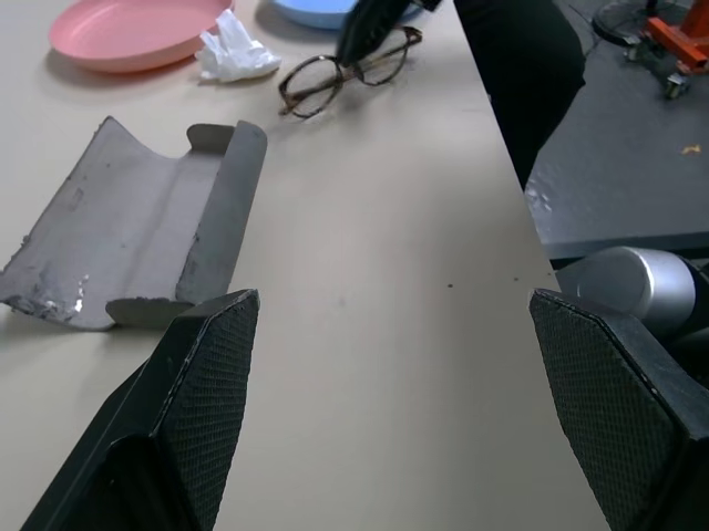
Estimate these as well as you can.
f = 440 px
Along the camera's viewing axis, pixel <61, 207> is 25.5 cm out.
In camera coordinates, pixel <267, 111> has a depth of 36.0 cm.
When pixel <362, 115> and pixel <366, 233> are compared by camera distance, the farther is pixel <362, 115>.
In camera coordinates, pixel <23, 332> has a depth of 24.7 cm.
